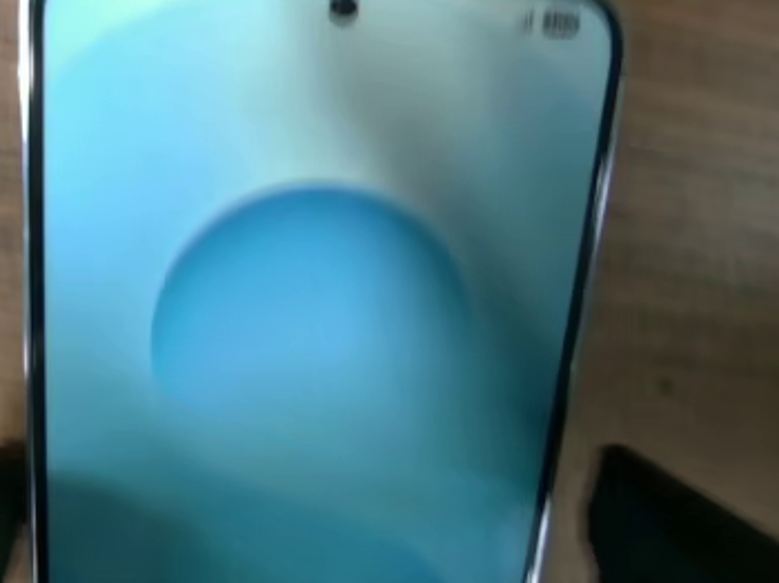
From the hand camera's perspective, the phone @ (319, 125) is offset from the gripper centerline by 5 centimeters up.
